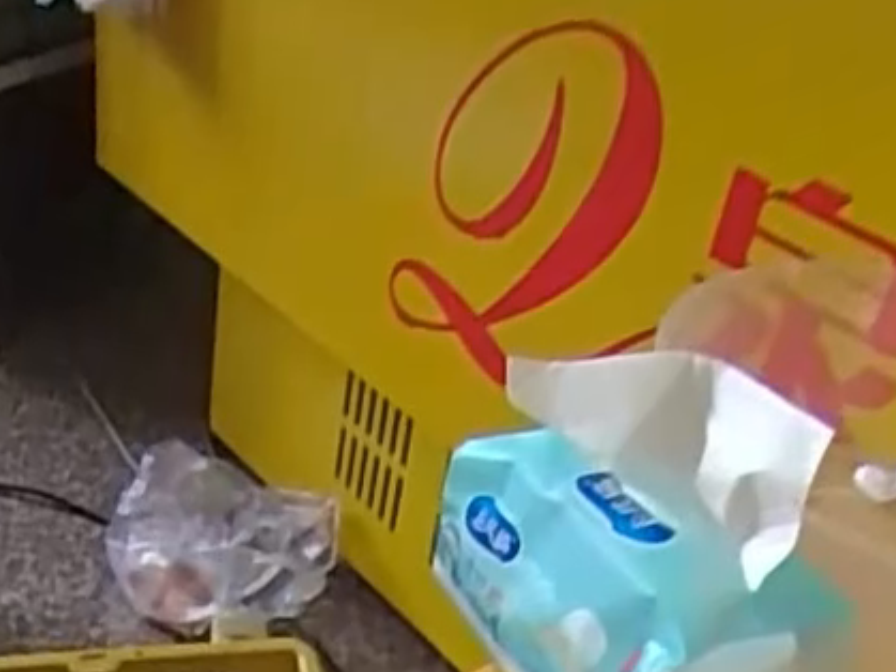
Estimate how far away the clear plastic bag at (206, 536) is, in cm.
135.2
